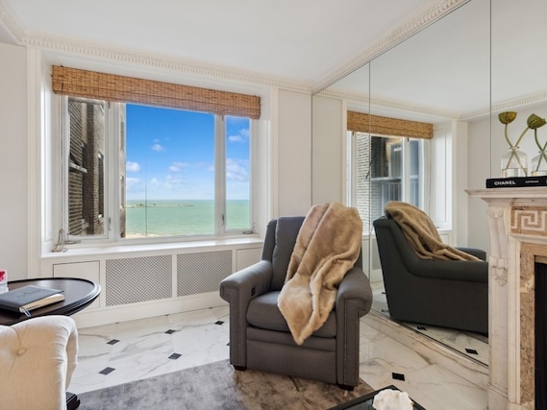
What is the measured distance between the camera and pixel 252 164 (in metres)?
3.58

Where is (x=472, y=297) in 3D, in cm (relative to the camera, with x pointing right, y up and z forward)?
(139, -65, 202)

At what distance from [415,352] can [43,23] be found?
3.75m

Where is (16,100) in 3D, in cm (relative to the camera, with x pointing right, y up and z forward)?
(-204, 83, 238)

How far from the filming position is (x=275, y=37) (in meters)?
2.45

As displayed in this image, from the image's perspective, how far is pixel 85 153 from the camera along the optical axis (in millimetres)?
2992

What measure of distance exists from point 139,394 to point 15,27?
2.73 meters

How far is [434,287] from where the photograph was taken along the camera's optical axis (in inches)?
87.2

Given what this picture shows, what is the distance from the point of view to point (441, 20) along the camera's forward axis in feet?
6.54

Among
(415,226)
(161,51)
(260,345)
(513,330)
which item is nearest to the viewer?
(513,330)

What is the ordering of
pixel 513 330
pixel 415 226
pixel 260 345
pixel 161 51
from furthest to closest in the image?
pixel 161 51
pixel 415 226
pixel 260 345
pixel 513 330

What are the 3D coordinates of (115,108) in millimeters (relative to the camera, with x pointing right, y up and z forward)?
(-1631, 1007, 3086)

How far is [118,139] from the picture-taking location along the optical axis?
3095 millimetres

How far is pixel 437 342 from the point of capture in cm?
207

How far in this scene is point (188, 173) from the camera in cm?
337

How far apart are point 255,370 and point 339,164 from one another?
217 cm

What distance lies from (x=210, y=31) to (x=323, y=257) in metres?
2.00

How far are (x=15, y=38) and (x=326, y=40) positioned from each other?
244cm

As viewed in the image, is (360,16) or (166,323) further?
(166,323)

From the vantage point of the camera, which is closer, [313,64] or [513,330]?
[513,330]

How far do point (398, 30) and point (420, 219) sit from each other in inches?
58.3

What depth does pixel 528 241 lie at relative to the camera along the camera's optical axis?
1.39 metres

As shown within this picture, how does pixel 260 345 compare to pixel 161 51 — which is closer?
pixel 260 345
